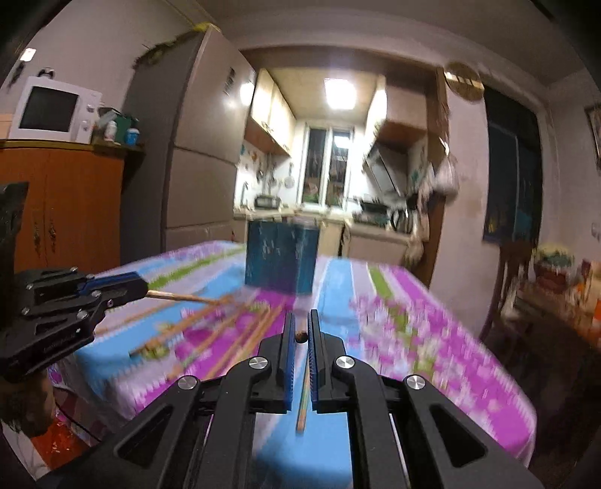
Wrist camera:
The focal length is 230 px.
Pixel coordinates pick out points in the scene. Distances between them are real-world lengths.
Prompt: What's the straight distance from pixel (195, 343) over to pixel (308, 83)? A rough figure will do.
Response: 2794 millimetres.

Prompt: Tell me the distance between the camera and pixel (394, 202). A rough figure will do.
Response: 2410 millimetres.

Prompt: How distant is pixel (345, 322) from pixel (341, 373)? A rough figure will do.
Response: 292 millimetres.

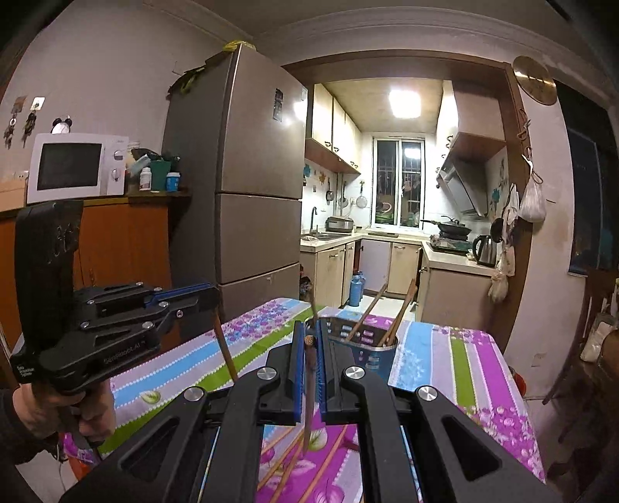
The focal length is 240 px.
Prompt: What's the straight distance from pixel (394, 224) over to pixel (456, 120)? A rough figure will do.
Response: 2225 millimetres.

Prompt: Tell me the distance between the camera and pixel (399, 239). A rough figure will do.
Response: 2838 millimetres.

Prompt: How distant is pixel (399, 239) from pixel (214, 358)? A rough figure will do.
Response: 2776 millimetres.

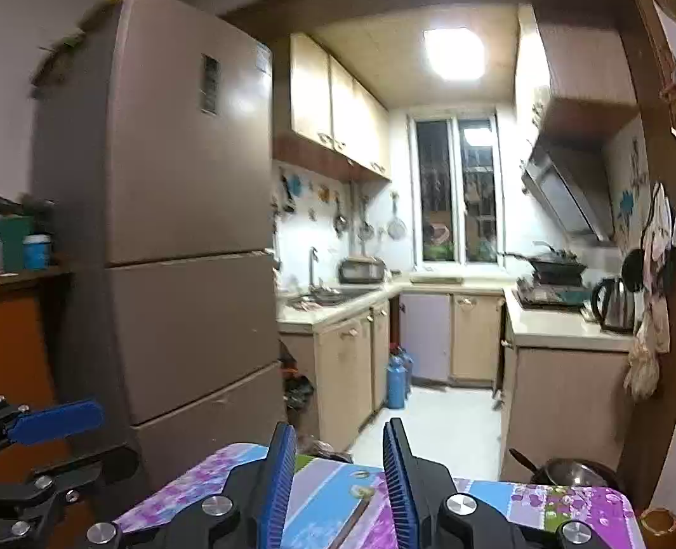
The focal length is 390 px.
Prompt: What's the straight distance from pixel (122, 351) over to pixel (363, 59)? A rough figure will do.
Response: 2313 millimetres.

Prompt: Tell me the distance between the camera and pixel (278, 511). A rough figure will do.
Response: 77 millimetres.

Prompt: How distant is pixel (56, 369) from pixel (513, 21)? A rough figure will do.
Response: 2541 millimetres.

